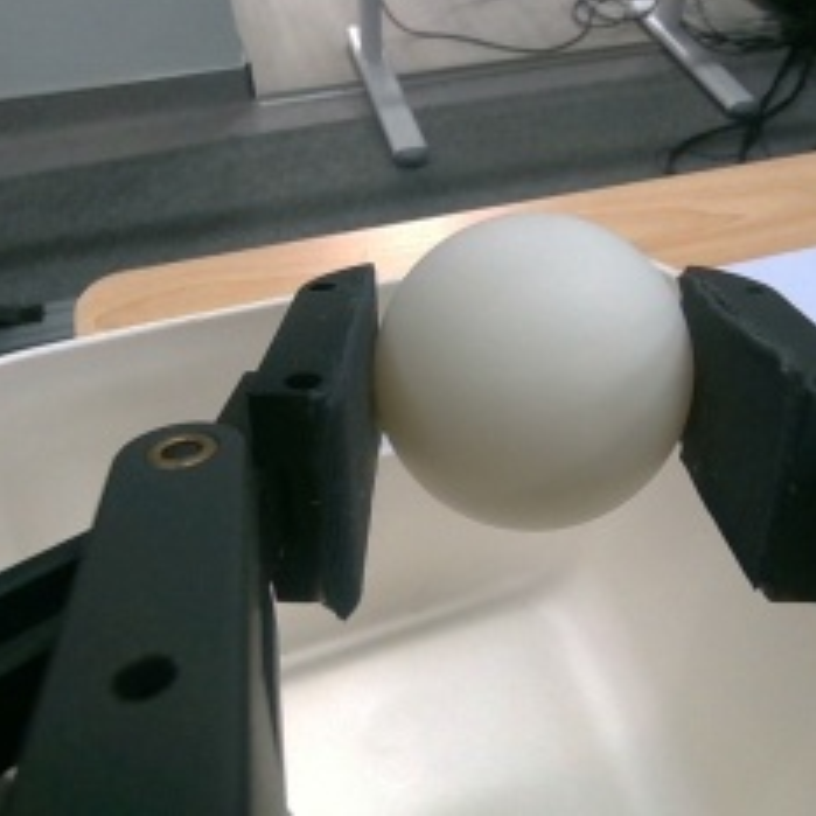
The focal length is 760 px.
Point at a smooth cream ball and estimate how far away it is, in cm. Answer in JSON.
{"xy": [534, 341], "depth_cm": 10.0}
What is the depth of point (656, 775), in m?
0.23
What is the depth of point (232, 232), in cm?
141.5
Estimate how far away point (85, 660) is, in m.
0.05
